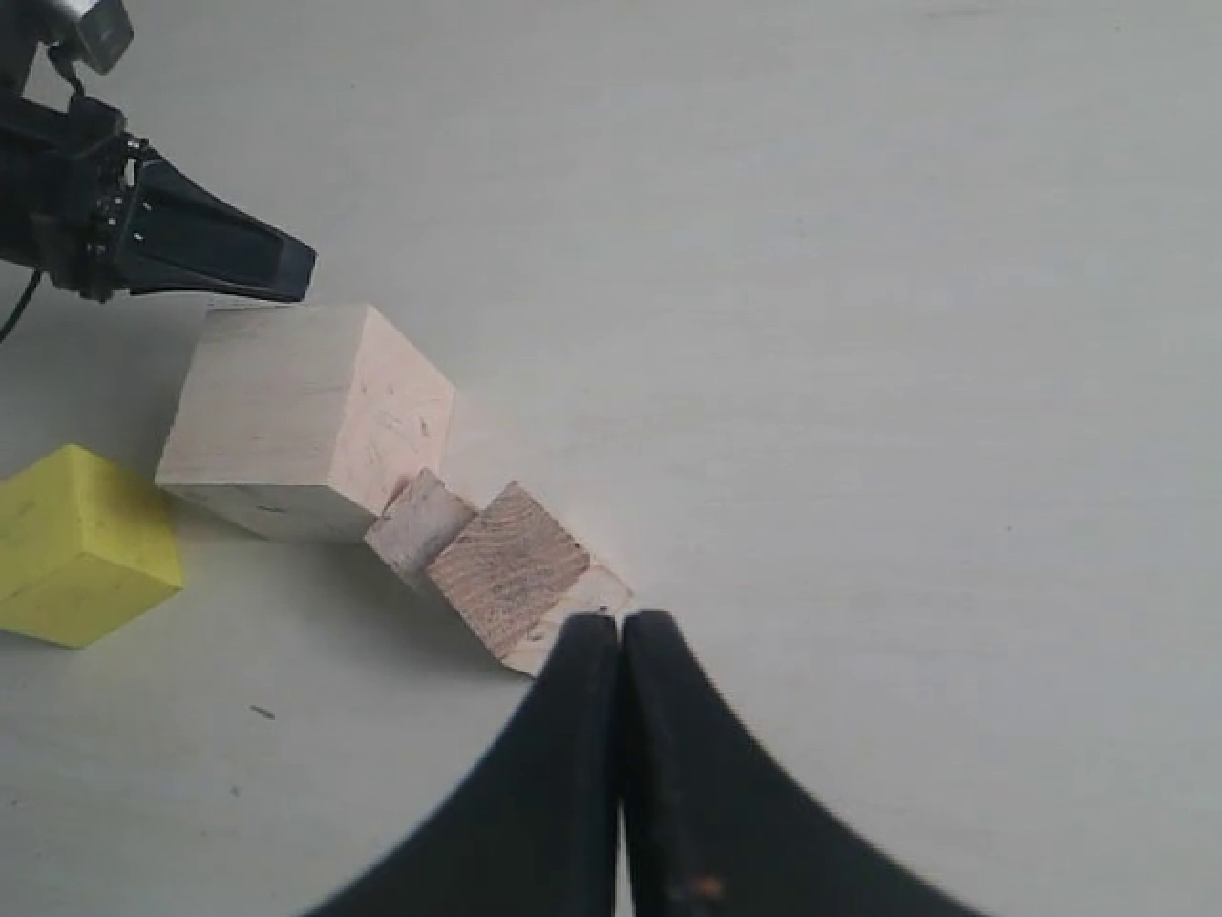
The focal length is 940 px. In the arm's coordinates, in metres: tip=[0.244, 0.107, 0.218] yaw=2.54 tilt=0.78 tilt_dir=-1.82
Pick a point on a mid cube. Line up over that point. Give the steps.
Mid cube: at (510, 572)
Going straight down, the gripper lands at: (818, 749)
Gap right in the picture ≈ -0.101 m
Gap up in the picture ≈ 0.058 m
Picture right, in the arm's axes = (cos(yaw), sin(yaw)) = (cos(2.54), sin(2.54)) = (-0.824, 0.566)
Picture up, in the arm's axes = (-sin(yaw), cos(yaw)) = (-0.566, -0.824)
Move = gap right × picture right + gap up × picture up = -0.101 × (-0.824, 0.566) + 0.058 × (-0.566, -0.824) = (0.050, -0.105) m
Target = tip + move = (0.244, 0.107) + (0.050, -0.105) = (0.294, 0.002) m
Length of the move = √(0.050² + (-0.105)²) = 0.116 m
Lined up before the move (within 0.02 m)? 0.116 ≥ 0.02, so no
